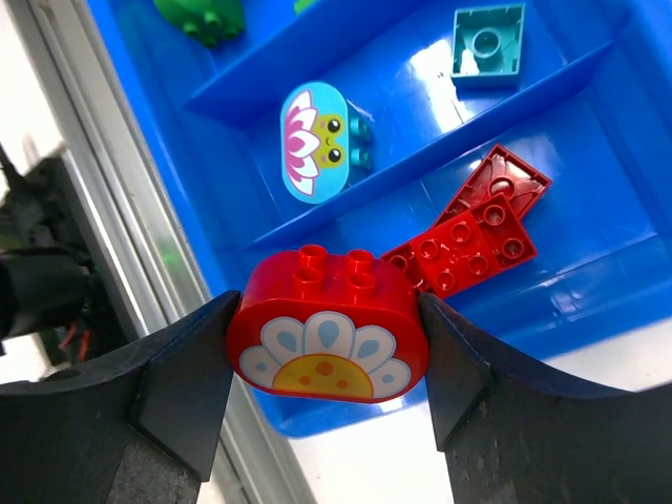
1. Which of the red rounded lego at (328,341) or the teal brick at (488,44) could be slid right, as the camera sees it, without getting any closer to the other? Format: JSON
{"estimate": "the teal brick"}
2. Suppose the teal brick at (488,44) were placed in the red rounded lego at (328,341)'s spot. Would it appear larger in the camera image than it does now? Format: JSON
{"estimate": "yes"}
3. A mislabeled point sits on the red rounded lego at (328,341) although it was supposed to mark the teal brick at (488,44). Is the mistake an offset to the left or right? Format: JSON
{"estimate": "left"}
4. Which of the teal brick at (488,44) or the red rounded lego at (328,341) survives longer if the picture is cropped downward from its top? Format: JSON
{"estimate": "the red rounded lego"}
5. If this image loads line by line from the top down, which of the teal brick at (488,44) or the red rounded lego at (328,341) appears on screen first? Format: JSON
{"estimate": "the teal brick"}
